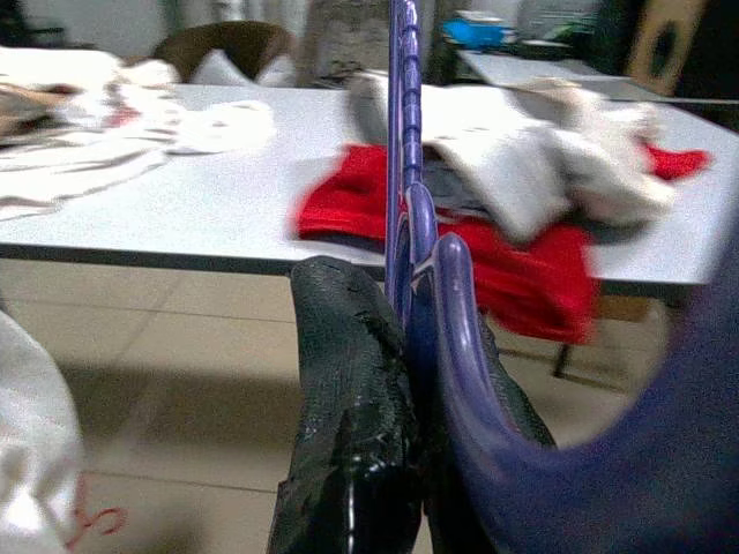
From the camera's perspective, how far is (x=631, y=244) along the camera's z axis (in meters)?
0.410

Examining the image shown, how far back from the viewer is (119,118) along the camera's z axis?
0.562 metres

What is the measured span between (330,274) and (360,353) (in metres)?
0.020

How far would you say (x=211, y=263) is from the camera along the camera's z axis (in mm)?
391

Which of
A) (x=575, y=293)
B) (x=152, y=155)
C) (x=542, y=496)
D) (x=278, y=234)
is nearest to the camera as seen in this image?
(x=542, y=496)

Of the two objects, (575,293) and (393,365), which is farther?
(575,293)

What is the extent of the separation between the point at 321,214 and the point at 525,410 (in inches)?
13.96

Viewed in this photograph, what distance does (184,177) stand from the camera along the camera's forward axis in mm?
537

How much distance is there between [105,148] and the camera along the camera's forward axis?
53.7 cm

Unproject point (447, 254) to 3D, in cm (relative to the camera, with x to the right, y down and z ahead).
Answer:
(1.3, -0.3, 7.3)

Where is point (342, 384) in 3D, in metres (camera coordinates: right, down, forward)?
(-0.003, 0.015, 0.063)

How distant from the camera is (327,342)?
71mm

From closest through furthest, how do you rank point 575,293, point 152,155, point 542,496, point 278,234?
point 542,496, point 575,293, point 278,234, point 152,155

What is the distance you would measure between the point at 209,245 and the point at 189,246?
0.054ft

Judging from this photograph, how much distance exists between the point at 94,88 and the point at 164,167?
0.200m

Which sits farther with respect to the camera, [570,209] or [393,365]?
[570,209]

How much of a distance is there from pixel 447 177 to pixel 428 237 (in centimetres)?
31.0

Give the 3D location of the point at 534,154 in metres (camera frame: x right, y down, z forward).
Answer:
(0.131, -0.092, 0.360)

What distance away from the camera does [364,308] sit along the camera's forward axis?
7.5 centimetres

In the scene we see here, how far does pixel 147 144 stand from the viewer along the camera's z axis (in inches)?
22.21

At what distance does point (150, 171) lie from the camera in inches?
21.59

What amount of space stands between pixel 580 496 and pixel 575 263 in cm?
31.7

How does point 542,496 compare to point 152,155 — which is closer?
point 542,496
